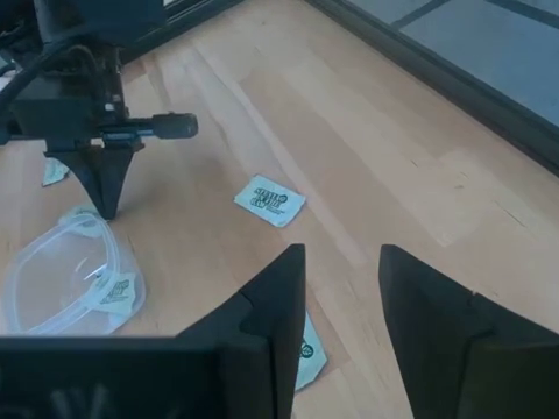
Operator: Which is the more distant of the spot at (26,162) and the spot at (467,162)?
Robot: The spot at (26,162).
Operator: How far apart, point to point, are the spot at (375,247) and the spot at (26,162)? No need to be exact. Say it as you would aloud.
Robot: Forty-seven centimetres.
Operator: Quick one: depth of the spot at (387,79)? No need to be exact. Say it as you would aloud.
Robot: Thirty-eight centimetres.
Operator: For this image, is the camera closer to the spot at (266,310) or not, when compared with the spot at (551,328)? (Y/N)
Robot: Y.
